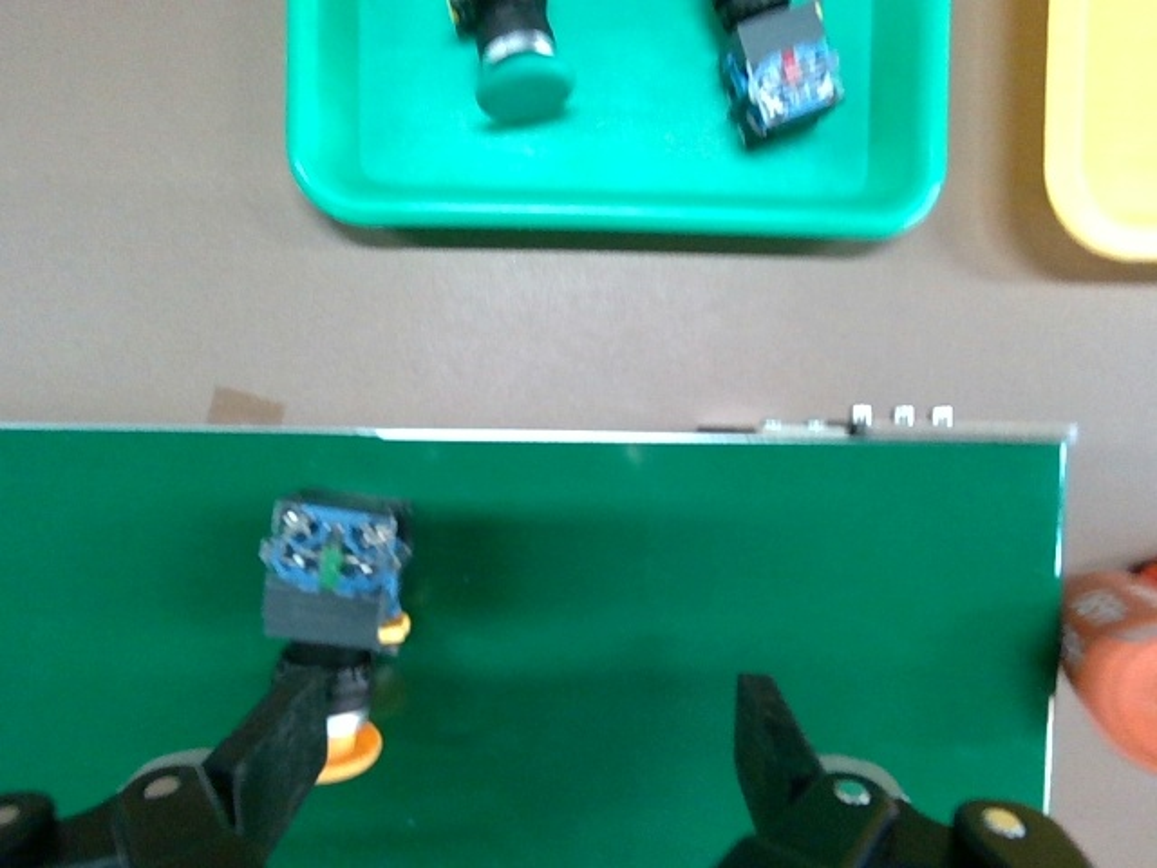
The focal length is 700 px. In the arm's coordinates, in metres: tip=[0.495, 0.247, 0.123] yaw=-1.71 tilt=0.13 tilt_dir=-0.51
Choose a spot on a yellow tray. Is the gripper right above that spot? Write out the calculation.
Yellow tray: at (1103, 40)
Where the gripper would land: (539, 624)
Error right in the image ≈ 0.241 m
Error up in the image ≈ 0.227 m
Image right, in the arm's axes = (cos(yaw), sin(yaw)) = (cos(-1.71), sin(-1.71)) = (-0.139, -0.990)
Image up, in the arm's axes = (-sin(yaw), cos(yaw)) = (0.990, -0.139)
Move = error right × image right + error up × image up = 0.241 × (-0.139, -0.990) + 0.227 × (0.990, -0.139) = (0.191, -0.270) m
Target = tip + move = (0.495, 0.247) + (0.191, -0.270) = (0.686, -0.023) m
Length of the move = √(0.191² + (-0.270)²) = 0.331 m
Lined up (within 0.02 m)? 0.331 ≥ 0.02, so no
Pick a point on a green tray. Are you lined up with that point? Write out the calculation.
Green tray: at (395, 145)
Where the gripper would land: (539, 624)
Error right in the image ≈ -0.057 m
Error up in the image ≈ 0.179 m
Image right, in the arm's axes = (cos(yaw), sin(yaw)) = (cos(-1.71), sin(-1.71)) = (-0.139, -0.990)
Image up, in the arm's axes = (-sin(yaw), cos(yaw)) = (0.990, -0.139)
Move = error right × image right + error up × image up = -0.057 × (-0.139, -0.990) + 0.179 × (0.990, -0.139) = (0.185, 0.032) m
Target = tip + move = (0.495, 0.247) + (0.185, 0.032) = (0.680, 0.279) m
Length of the move = √(0.185² + 0.032²) = 0.188 m
Lined up (within 0.02 m)? 0.188 ≥ 0.02, so no
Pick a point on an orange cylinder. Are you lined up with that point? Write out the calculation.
Orange cylinder: at (1110, 606)
Where the gripper would land: (539, 624)
Error right in the image ≈ 0.190 m
Error up in the image ≈ 0.001 m
Image right, in the arm's axes = (cos(yaw), sin(yaw)) = (cos(-1.71), sin(-1.71)) = (-0.139, -0.990)
Image up, in the arm's axes = (-sin(yaw), cos(yaw)) = (0.990, -0.139)
Move = error right × image right + error up × image up = 0.190 × (-0.139, -0.990) + 0.001 × (0.990, -0.139) = (-0.025, -0.188) m
Target = tip + move = (0.495, 0.247) + (-0.025, -0.188) = (0.470, 0.059) m
Length of the move = √((-0.025)² + (-0.188)²) = 0.190 m
Lined up (within 0.02 m)? 0.190 ≥ 0.02, so no
